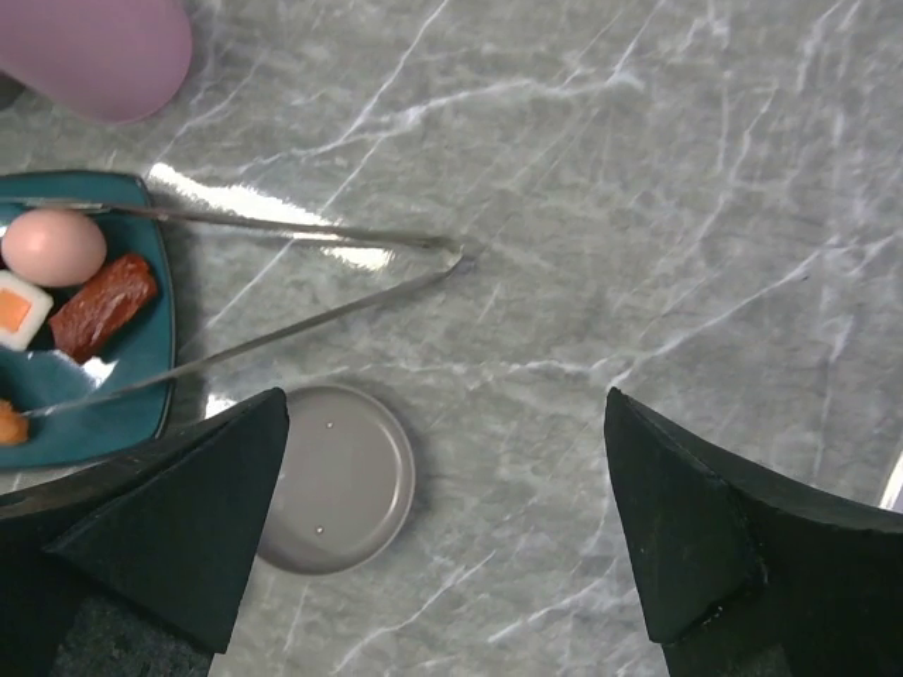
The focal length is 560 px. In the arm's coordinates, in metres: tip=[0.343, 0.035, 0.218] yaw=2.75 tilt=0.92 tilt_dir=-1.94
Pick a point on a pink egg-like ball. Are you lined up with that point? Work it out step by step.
Pink egg-like ball: pixel (54, 247)
Spot straight below the gripper: (469, 379)
Error right in the image ≈ -0.239 m
Error up in the image ≈ 0.078 m
Image right, in the arm's axes = (cos(yaw), sin(yaw)) = (cos(2.75), sin(2.75)) = (-0.924, 0.382)
Image up, in the arm's axes = (-sin(yaw), cos(yaw)) = (-0.382, -0.924)
Move = error right · image right + error up · image up = -0.239 · (-0.924, 0.382) + 0.078 · (-0.382, -0.924) = (0.191, -0.163) m
Goal = tip + move = (0.343, 0.035) + (0.191, -0.163) = (0.534, -0.128) m
Length of the move = √(0.191² + (-0.163)²) = 0.251 m
Lined up (within 0.02 m)? 0.251 ≥ 0.02, so no
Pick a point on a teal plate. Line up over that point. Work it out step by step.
Teal plate: pixel (35, 377)
Spot straight below the gripper: (469, 379)
Error right in the image ≈ -0.276 m
Error up in the image ≈ 0.002 m
Image right, in the arm's axes = (cos(yaw), sin(yaw)) = (cos(2.75), sin(2.75)) = (-0.924, 0.382)
Image up, in the arm's axes = (-sin(yaw), cos(yaw)) = (-0.382, -0.924)
Move = error right · image right + error up · image up = -0.276 · (-0.924, 0.382) + 0.002 · (-0.382, -0.924) = (0.254, -0.107) m
Goal = tip + move = (0.343, 0.035) + (0.254, -0.107) = (0.597, -0.072) m
Length of the move = √(0.254² + (-0.107)²) = 0.276 m
Already lined up (within 0.02 m)? 0.276 ≥ 0.02, so no
